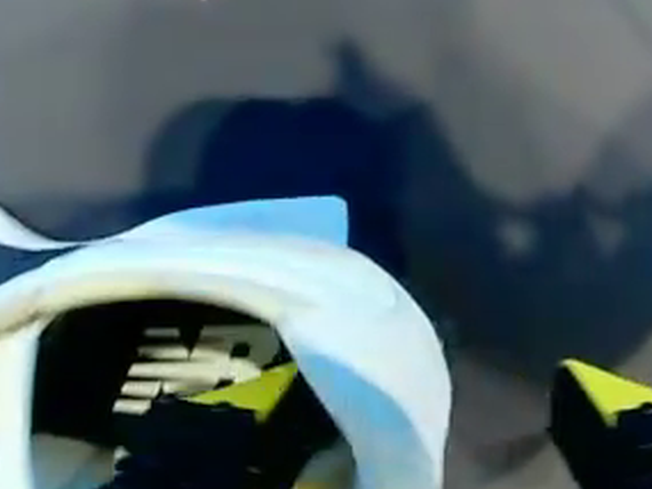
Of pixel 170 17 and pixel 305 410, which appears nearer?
pixel 305 410

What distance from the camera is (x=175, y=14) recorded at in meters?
0.171

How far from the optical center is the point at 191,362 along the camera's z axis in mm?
128

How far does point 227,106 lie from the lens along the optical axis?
17.6 cm

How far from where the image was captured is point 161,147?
0.177 m

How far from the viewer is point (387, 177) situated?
182mm

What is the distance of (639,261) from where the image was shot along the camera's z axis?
0.192m

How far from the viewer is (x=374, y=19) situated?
0.574 ft

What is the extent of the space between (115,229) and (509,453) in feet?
0.635

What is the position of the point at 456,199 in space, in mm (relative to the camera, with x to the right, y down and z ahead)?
(51, -17, 184)

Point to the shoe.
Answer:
[101,375]

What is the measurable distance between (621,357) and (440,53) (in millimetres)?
165

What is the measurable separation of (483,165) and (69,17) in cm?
18.7

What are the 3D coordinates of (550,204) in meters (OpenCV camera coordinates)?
(0.093, -0.016, 0.187)

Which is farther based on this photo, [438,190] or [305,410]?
[438,190]

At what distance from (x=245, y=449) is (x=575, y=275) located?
0.166 metres

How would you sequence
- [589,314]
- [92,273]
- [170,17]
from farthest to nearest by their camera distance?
[589,314]
[170,17]
[92,273]

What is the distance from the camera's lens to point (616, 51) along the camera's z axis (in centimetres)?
18.0
